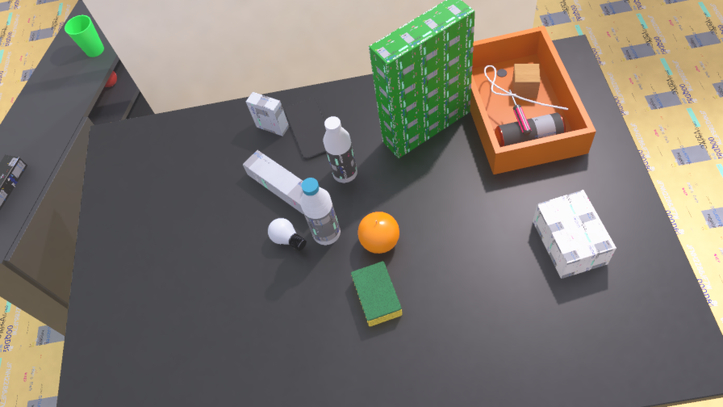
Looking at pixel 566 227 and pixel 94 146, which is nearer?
pixel 566 227

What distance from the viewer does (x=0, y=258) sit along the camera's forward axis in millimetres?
1515

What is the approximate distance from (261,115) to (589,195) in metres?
0.702

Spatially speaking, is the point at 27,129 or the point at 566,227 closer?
the point at 566,227

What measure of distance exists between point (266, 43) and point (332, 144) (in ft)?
2.354

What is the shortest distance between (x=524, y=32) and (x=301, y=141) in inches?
21.48

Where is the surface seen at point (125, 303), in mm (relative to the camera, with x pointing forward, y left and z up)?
(1221, 465, -197)

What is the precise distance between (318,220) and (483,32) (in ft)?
3.302

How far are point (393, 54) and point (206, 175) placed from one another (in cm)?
52.0

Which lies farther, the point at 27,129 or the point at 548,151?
the point at 27,129

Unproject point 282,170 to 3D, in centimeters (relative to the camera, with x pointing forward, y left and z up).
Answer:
(128.7, 16.4, 6.8)

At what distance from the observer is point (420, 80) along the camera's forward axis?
116.3 cm

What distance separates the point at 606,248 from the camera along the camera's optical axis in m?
1.087

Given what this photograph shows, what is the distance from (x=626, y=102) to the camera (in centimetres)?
242.9

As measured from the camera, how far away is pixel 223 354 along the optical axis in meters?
1.143

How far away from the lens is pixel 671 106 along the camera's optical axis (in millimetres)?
2394

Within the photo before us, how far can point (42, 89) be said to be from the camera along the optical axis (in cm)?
179.7

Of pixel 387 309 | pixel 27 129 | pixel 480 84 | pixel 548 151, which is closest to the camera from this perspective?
pixel 387 309

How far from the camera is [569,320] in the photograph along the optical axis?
3.604 feet

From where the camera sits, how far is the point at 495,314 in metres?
1.121

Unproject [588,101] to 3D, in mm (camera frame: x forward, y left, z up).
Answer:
(1336, -490, 220)

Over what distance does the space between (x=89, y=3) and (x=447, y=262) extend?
114.3 centimetres

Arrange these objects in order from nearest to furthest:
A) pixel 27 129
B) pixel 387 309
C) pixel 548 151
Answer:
1. pixel 387 309
2. pixel 548 151
3. pixel 27 129
